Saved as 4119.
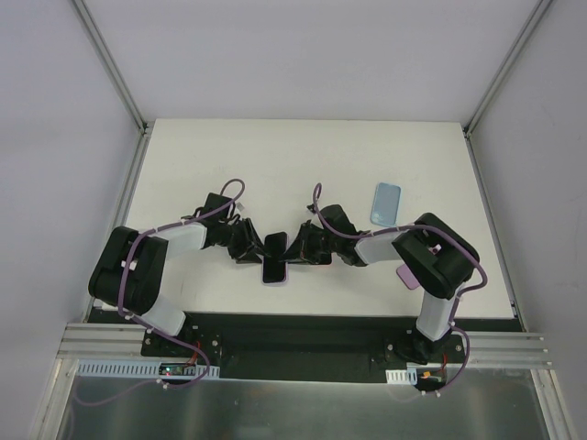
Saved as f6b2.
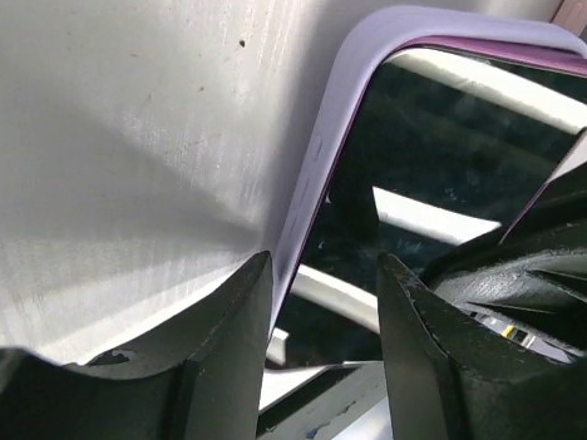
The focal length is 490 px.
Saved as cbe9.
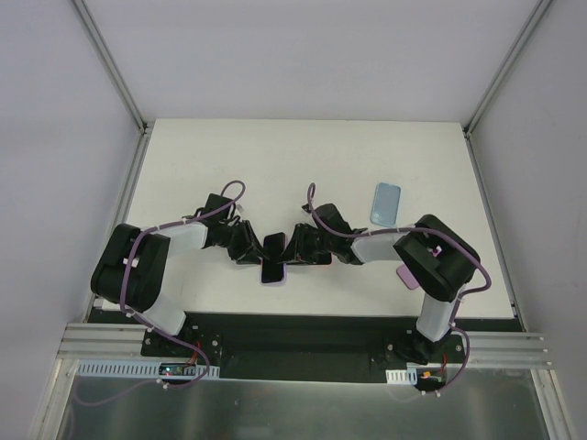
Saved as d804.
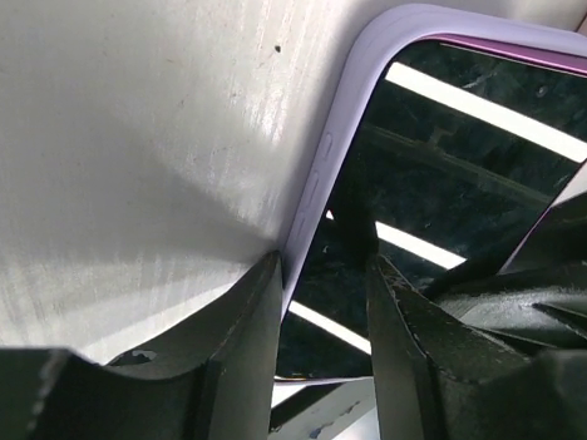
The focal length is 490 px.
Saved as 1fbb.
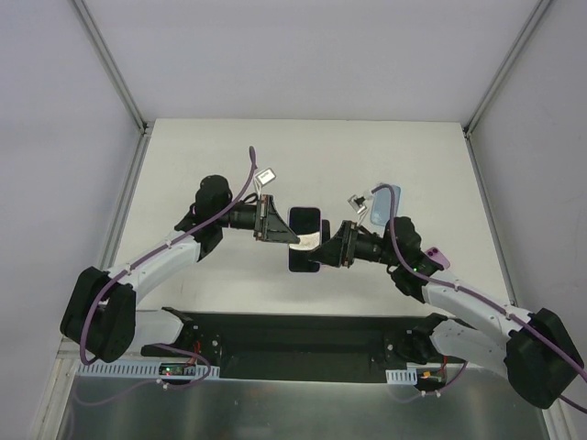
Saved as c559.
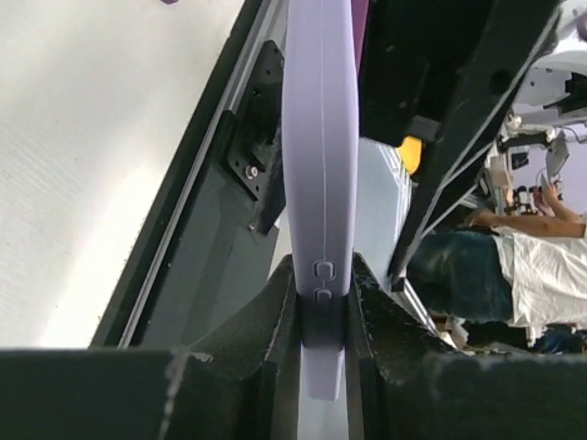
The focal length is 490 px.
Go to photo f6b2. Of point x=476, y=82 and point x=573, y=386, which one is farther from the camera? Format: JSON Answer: {"estimate": "point x=476, y=82"}
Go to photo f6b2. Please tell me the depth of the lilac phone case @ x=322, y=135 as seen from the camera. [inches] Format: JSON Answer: {"estimate_in": 4.8}
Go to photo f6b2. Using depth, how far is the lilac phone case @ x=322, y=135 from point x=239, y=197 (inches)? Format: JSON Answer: {"estimate_in": 1.1}
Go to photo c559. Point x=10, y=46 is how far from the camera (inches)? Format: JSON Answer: {"estimate_in": 12.0}
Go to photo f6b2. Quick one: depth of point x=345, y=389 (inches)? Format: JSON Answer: {"estimate_in": 13.7}
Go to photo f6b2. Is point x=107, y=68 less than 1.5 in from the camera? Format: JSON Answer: {"estimate": false}
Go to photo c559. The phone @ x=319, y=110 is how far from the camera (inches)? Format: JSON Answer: {"estimate_in": 3.1}
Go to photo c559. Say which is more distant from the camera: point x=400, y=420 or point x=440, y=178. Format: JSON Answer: {"estimate": "point x=440, y=178"}
